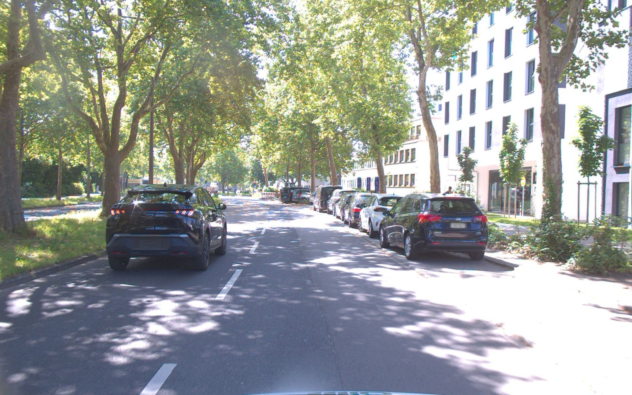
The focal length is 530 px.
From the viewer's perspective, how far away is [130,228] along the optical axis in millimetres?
9007

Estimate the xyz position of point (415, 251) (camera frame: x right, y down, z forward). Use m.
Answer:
(2.15, 1.25, 12.04)

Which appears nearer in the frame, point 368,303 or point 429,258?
point 368,303

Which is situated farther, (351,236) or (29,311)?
(351,236)

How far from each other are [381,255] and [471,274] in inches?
125

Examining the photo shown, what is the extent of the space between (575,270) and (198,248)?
703 centimetres

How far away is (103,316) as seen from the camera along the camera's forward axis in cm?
623

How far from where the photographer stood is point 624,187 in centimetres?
2692

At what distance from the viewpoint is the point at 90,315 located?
6.32m

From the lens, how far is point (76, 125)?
48.2 meters

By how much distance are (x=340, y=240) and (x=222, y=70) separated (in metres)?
10.0

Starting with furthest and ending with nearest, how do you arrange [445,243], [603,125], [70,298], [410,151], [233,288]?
[410,151], [603,125], [445,243], [233,288], [70,298]

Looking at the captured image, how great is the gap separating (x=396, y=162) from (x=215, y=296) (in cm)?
6129

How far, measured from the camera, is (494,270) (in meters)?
10.3

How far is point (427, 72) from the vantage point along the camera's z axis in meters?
22.7

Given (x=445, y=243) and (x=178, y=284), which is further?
(x=445, y=243)

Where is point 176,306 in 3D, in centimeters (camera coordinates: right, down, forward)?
(-187, 138, 685)

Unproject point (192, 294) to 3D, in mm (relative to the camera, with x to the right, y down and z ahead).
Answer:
(-1852, 1378, 7650)

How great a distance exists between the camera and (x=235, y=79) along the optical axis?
25.3 metres

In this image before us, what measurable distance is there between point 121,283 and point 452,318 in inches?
207

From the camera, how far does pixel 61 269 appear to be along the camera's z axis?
10110mm

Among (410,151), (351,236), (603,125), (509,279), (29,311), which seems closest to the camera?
(29,311)

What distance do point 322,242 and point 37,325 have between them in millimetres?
10608
